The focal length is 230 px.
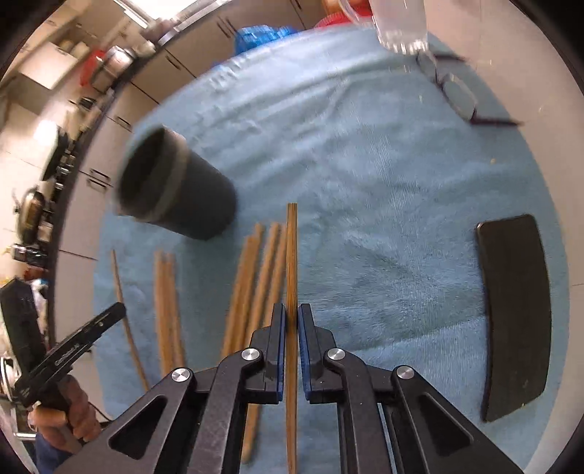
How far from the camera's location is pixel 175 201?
0.152m

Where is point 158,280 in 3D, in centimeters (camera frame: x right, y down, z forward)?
(-15.7, 3.5, 23.8)

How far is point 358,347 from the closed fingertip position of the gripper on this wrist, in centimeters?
6.2

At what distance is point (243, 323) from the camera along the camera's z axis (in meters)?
0.180

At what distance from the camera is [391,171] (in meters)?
0.165

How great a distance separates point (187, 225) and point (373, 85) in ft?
0.816

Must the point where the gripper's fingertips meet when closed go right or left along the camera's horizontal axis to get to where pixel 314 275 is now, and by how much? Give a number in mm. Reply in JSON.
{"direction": "right", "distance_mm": 19}

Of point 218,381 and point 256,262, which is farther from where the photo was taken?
point 256,262

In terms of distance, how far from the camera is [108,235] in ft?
1.086

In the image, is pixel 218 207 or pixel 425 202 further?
pixel 218 207

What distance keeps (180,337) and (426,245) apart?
0.810 feet

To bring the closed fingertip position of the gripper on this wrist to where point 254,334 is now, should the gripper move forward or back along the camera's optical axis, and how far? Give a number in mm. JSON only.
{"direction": "back", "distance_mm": 34}

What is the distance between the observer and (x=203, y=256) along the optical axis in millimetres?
219

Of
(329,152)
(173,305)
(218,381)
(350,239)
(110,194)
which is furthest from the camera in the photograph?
(110,194)

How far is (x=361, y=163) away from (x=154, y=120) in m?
0.469

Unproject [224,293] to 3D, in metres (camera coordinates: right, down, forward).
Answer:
(-0.058, 0.038, 0.199)

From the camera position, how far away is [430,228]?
0.144 m

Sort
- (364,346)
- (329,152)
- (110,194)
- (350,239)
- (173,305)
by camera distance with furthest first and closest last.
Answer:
(110,194)
(173,305)
(329,152)
(350,239)
(364,346)

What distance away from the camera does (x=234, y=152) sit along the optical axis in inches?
9.31

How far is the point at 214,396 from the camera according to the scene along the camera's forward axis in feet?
0.183

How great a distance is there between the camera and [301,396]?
15.3 cm

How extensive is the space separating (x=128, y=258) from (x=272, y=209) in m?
0.250

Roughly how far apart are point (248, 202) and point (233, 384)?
0.176m

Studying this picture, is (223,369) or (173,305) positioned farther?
(173,305)

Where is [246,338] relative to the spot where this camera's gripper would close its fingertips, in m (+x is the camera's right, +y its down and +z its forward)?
(-0.036, 0.037, 0.049)

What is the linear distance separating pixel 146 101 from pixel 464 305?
174.2 centimetres

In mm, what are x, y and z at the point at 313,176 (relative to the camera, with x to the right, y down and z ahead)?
(23, -67, 191)
